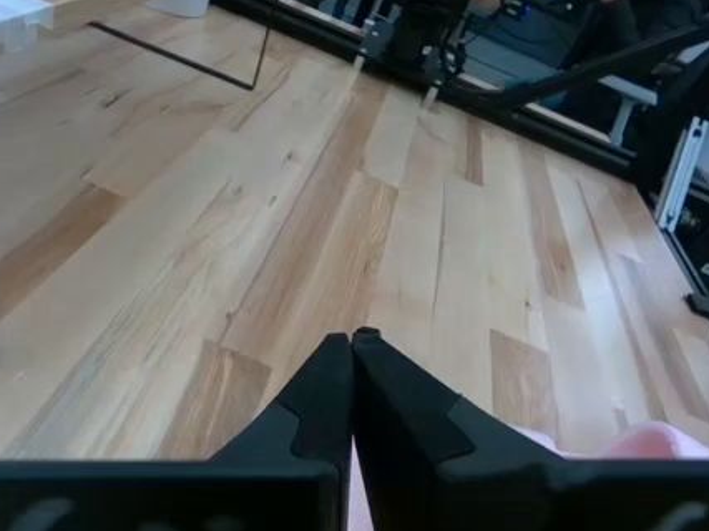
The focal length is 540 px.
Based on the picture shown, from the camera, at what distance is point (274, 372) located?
0.952ft

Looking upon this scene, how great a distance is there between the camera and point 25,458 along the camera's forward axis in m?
0.204

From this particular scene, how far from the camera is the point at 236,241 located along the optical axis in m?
0.360

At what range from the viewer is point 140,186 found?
1.191 feet

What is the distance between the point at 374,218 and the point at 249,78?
24.2 centimetres

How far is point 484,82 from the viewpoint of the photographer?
0.799 m

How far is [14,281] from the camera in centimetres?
26.4

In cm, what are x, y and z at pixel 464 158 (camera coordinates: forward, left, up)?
(62.8, -12.3, 12.2)

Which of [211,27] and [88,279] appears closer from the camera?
[88,279]

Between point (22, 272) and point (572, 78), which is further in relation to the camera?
point (572, 78)

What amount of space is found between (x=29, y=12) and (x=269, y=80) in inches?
17.32

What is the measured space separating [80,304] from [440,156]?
436mm

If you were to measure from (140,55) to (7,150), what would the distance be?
0.230 metres

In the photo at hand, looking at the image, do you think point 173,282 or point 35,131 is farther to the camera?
point 35,131

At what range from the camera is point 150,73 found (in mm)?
497

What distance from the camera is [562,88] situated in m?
0.728

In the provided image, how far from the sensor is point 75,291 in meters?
0.275

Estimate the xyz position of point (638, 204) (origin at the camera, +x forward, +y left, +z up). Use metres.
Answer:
(0.732, -0.363, 0.079)

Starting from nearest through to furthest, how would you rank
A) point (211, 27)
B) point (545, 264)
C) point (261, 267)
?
point (261, 267) → point (545, 264) → point (211, 27)

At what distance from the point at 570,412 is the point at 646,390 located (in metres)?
0.091

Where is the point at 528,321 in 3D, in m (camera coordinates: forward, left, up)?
(0.425, -0.131, -0.042)

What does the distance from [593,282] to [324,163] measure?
26.9 centimetres

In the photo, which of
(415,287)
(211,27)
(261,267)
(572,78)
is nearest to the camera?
(261,267)
